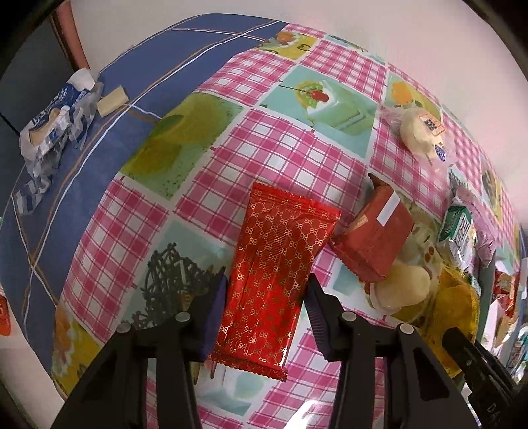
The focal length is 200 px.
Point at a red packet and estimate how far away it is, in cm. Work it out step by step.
Pixel: (284, 230)
Edge pixels: (232, 270), (303, 293)
Size in pixels = √((303 − 232)² + (293 − 270)²) = 75 px
True size ≈ 4.4 cm
Distance = focal length × true size / size in pixels = 200 × 4.4 / 75 = 11.7 cm
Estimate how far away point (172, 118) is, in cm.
16.1
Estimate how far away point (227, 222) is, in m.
0.14
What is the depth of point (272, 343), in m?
0.10
